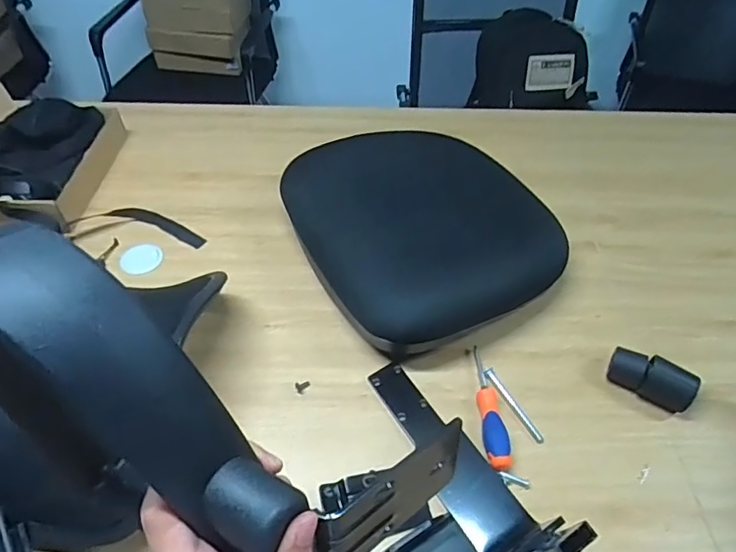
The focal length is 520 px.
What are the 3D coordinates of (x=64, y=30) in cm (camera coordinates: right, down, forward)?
(-122.5, -99.4, 217.0)

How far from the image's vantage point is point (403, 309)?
2.478ft

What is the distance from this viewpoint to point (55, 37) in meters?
2.176

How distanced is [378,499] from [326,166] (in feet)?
2.152

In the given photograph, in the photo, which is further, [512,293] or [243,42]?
[243,42]

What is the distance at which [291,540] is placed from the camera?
9.75 inches

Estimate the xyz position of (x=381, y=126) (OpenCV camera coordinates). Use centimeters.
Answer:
(3.4, -35.4, 124.0)

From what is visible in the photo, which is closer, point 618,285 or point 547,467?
point 547,467

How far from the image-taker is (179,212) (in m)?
0.997

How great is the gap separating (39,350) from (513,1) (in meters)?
1.848

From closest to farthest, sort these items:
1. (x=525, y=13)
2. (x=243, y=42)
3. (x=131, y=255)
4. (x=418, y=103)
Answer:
(x=131, y=255), (x=525, y=13), (x=418, y=103), (x=243, y=42)

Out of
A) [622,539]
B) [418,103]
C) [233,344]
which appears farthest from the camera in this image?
[418,103]

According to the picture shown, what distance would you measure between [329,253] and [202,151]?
0.523 metres

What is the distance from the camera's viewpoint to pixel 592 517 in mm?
627

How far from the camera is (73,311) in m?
0.225

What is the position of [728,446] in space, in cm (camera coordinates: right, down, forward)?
(47.4, 22.4, 66.9)

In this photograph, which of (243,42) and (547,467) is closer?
(547,467)

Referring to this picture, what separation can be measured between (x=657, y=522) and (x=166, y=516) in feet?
2.029

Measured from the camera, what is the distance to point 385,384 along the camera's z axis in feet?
2.440

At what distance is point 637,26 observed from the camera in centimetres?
196.6

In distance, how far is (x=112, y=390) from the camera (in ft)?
0.750

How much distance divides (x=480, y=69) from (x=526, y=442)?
1.097 metres

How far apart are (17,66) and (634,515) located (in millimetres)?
2570
